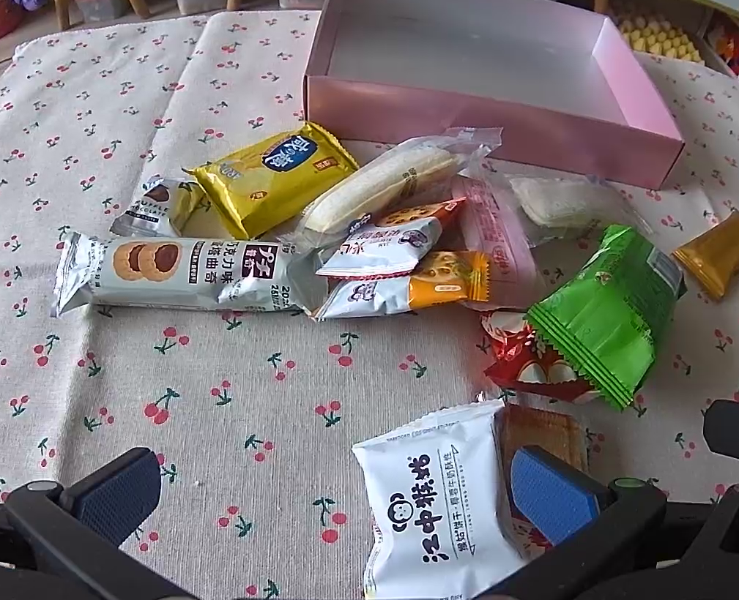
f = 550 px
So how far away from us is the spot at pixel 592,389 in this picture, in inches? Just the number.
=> 8.1
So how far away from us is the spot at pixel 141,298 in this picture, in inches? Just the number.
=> 9.4
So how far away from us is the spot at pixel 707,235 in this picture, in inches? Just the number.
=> 12.0
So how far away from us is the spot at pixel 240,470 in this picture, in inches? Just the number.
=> 8.2
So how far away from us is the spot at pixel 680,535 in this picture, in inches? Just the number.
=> 3.2
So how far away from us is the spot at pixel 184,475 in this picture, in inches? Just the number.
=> 8.1
